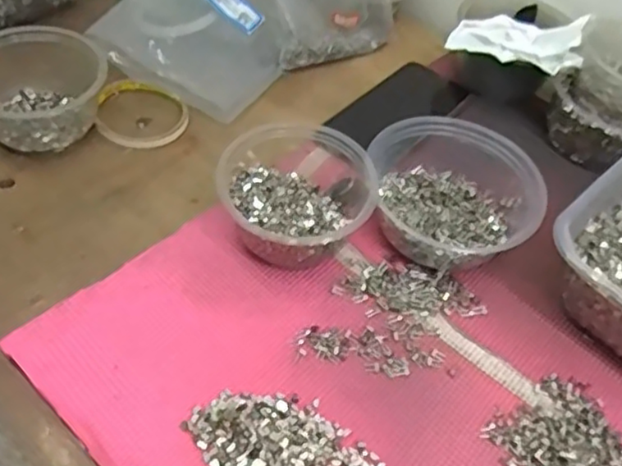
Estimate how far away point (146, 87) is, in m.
0.584
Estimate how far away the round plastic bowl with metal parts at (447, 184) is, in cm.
50.9
